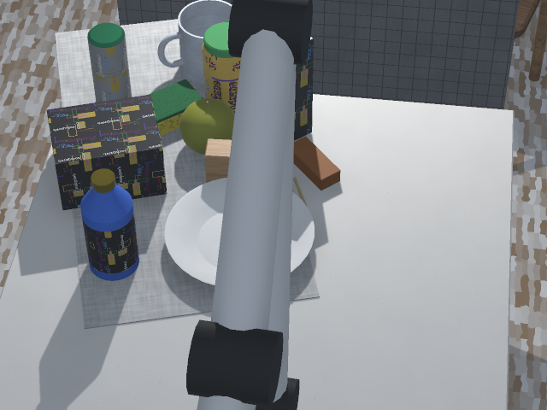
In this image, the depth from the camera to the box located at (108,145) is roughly 1.93 meters.
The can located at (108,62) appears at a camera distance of 2.03 meters.
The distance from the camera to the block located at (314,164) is 2.00 meters.
